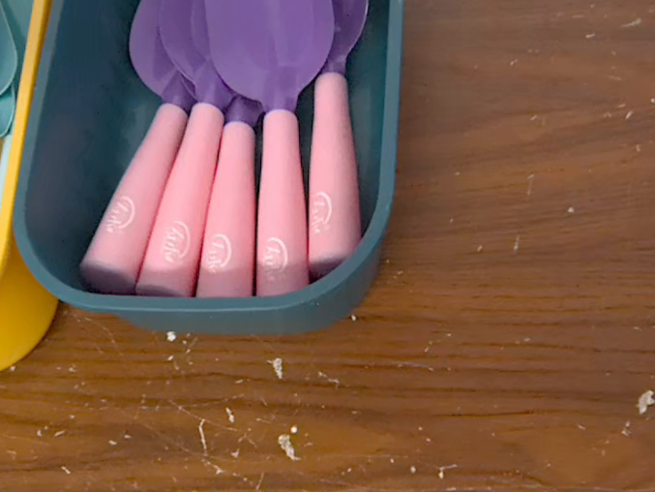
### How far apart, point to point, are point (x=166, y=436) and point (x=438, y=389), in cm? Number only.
13.3

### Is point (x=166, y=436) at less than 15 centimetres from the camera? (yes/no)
No

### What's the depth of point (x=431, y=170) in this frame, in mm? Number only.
349

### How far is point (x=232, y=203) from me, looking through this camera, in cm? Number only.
32.5

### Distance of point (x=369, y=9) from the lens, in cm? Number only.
37.9

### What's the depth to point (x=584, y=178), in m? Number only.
0.335

